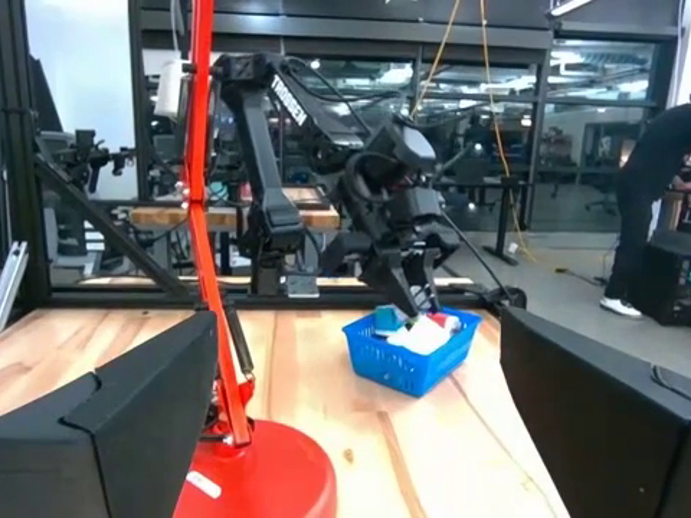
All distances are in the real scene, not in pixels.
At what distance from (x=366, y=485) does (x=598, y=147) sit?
5.390m

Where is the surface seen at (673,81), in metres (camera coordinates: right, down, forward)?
(3.225, -1.752, 4.704)

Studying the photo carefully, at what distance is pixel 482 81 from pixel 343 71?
4.604 feet

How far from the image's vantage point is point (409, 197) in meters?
0.522

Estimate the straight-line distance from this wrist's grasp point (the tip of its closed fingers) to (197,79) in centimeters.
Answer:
33.7

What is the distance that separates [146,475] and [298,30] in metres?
5.111

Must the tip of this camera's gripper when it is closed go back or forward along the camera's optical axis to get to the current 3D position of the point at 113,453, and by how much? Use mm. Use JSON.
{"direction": "back", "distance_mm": 49}

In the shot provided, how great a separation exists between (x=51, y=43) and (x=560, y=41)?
4473mm

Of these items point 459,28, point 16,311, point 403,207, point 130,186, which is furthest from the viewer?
point 459,28

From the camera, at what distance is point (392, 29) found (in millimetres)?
4637

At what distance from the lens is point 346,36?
4.633 metres

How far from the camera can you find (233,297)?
0.744m

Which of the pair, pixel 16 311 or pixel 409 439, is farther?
pixel 16 311

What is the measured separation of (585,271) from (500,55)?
2.274 m

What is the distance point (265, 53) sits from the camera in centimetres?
66.1

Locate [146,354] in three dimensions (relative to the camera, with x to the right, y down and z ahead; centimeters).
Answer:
(-3.5, 1.7, 8.0)

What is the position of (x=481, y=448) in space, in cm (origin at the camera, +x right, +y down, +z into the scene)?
(12.5, 17.4, 43.5)

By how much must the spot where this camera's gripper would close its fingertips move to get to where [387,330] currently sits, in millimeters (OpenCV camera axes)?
(46, 69, 468)

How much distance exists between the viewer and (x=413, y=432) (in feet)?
1.486

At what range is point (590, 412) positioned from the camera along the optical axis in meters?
0.078

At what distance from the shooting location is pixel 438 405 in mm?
501

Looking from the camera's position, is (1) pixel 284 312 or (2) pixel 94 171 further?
(2) pixel 94 171

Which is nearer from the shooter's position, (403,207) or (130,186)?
(403,207)

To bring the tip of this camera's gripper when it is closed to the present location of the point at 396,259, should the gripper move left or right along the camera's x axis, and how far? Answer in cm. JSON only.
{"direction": "right", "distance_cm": 5.0}

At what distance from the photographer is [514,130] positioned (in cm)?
484.3

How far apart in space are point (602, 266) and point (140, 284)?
435.5 centimetres

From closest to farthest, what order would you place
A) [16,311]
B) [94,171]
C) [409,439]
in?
[409,439]
[16,311]
[94,171]
